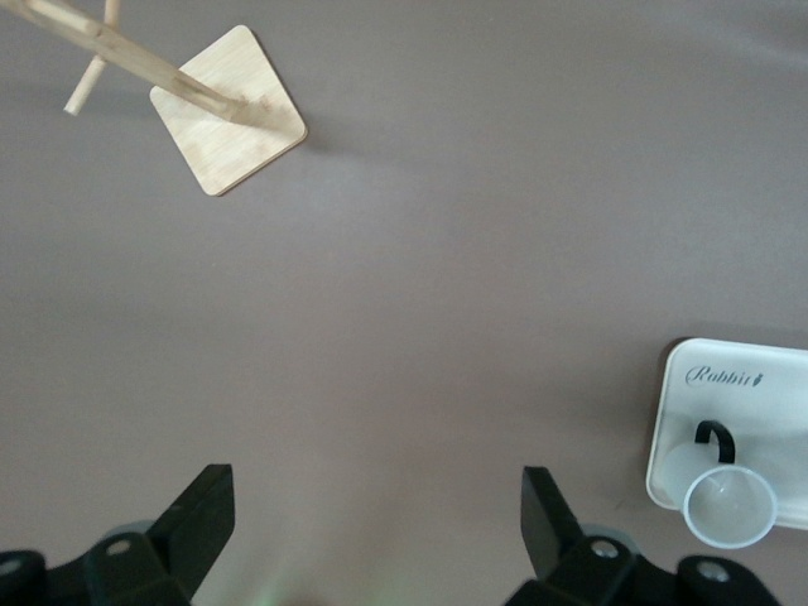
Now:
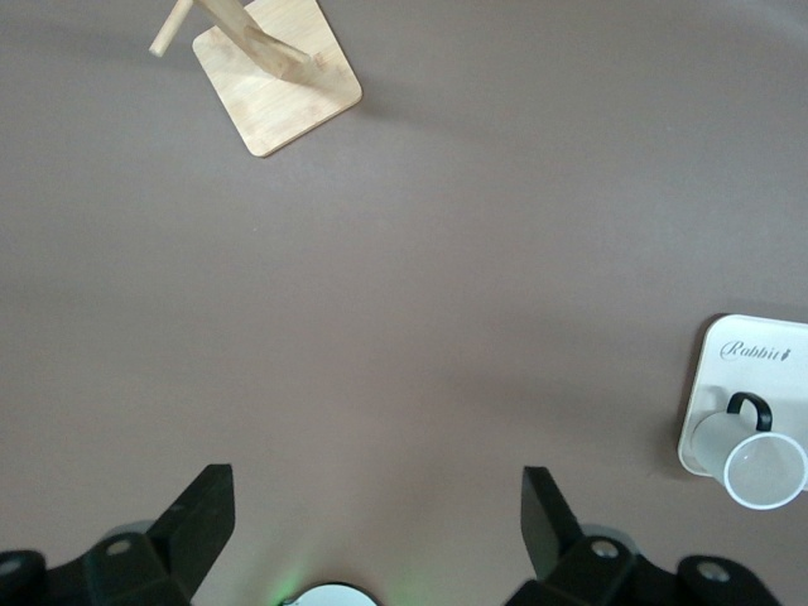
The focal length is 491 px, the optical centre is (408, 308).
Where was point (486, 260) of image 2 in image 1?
[436, 288]
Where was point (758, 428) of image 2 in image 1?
[720, 460]
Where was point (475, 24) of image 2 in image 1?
[412, 57]
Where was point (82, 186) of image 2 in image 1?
[57, 229]
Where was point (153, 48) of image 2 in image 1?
[67, 108]
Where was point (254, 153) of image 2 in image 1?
[208, 192]
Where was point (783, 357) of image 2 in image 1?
[754, 383]
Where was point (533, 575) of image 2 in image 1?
on the gripper
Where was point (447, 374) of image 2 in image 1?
[402, 403]
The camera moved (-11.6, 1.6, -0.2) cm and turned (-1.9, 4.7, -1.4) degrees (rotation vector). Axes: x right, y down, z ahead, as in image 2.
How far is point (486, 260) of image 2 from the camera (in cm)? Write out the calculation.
Same point in image 1: (436, 288)
Lens distortion: small
Corrected for the turn = (436, 288) rotated by (1.9, -4.7, 1.4) degrees = (396, 272)
Disparity in x = 396 - 486 = -90 px
Pixels from centre = 396 - 408 = -12 px
Depth = (focal length * move right - pixels from centre * move ahead) / disparity = (491 * (-11.6) - (-12) * (-0.2)) / (-90) = (-5695.6 - 2.4) / (-90) = -5698 / (-90) = 63.3 cm
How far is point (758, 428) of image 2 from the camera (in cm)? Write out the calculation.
Same point in image 1: (720, 460)
Lens distortion: small
Corrected for the turn = (720, 460) rotated by (1.9, -4.7, 1.4) degrees = (660, 442)
Disparity in x = 660 - 758 = -98 px
Pixels from centre = 660 - 408 = 252 px
Depth = (focal length * move right - pixels from centre * move ahead) / disparity = (491 * (-11.6) - 252 * (-0.2)) / (-98) = (-5695.6 - (-50.4)) / (-98) = -5645.2 / (-98) = 57.6 cm
